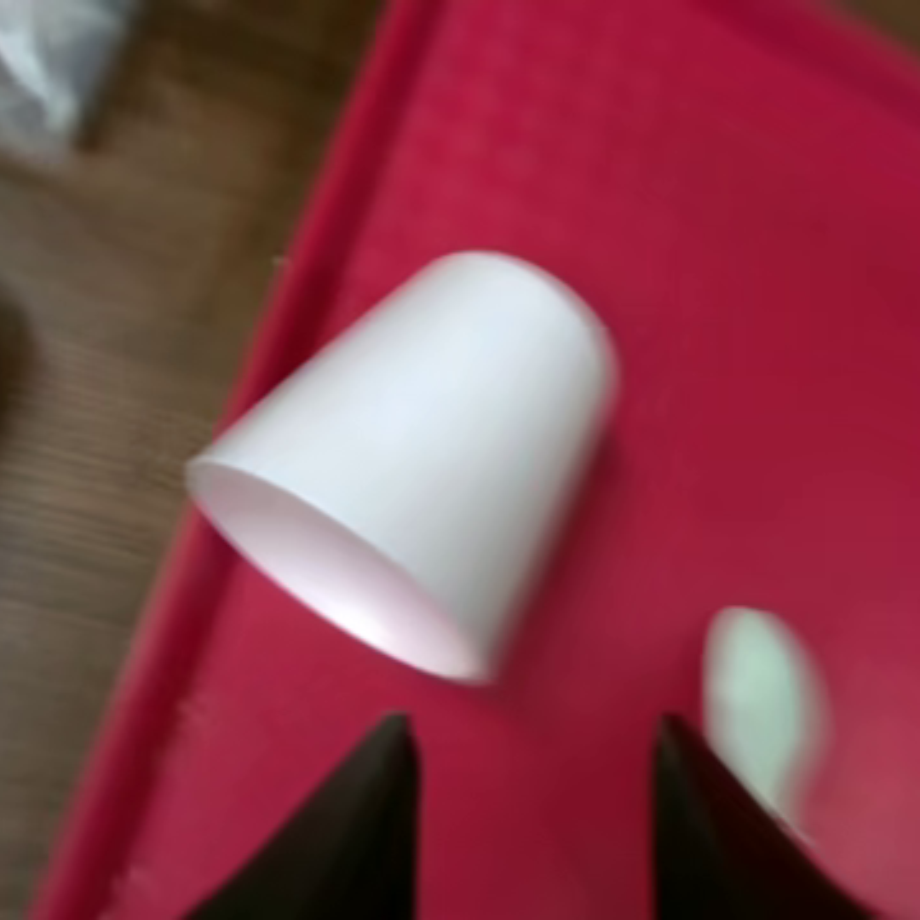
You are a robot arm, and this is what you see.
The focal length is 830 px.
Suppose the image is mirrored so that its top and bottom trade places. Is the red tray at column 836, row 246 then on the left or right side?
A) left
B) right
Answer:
B)
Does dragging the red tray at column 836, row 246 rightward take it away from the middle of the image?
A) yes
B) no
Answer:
A)
